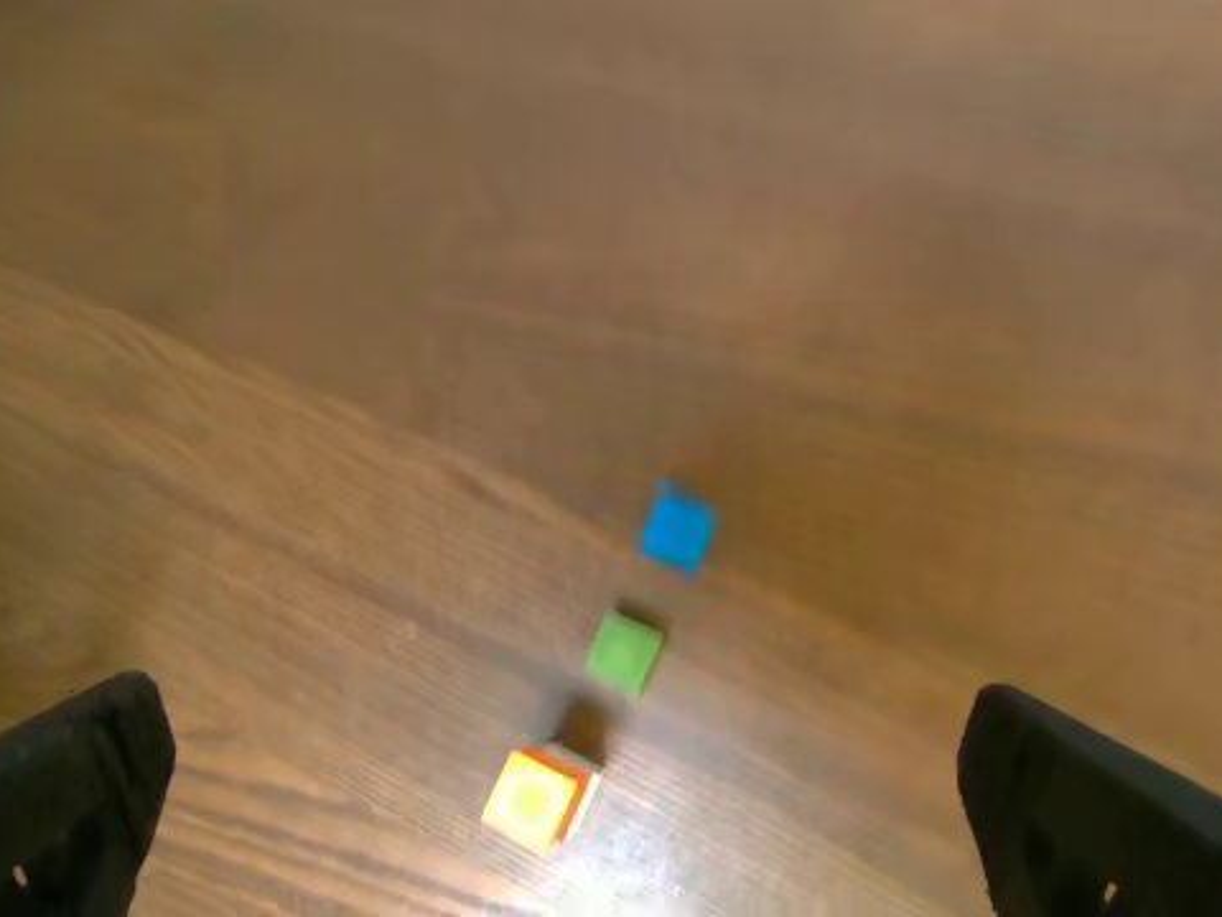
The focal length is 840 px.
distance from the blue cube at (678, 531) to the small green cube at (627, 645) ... 54 mm
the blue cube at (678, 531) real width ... 27 mm
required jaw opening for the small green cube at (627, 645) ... 26 mm
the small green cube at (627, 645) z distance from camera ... 351 mm
